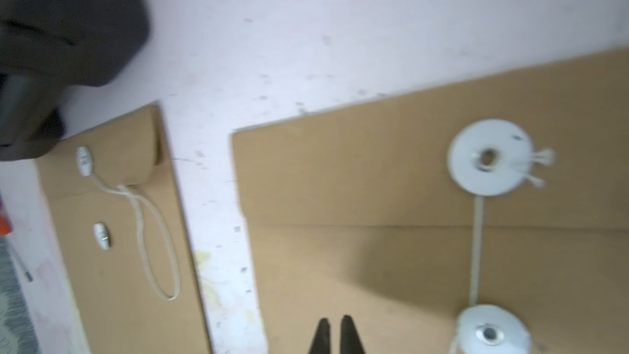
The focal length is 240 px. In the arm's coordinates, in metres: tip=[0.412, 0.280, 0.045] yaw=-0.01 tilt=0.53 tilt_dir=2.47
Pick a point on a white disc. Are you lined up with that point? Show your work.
White disc: at (490, 154)
Spot straight below the gripper: (353, 301)
Error right in the picture ≈ 0.050 m
Error up in the picture ≈ 0.067 m
Picture right, in the arm's axes = (cos(yaw), sin(yaw)) = (cos(-0.01), sin(-0.01)) = (1.000, -0.010)
Picture up, in the arm's axes = (-sin(yaw), cos(yaw)) = (0.010, 1.000)
Move = error right × picture right + error up × picture up = 0.050 × (1.000, -0.010) + 0.067 × (0.010, 1.000) = (0.051, 0.067) m
New position = tip + move = (0.412, 0.280) + (0.051, 0.067) = (0.463, 0.347) m
Distance to move = √(0.051² + 0.067²) = 0.084 m
Lined up (within 0.02 m)? 0.084 ≥ 0.02, so no
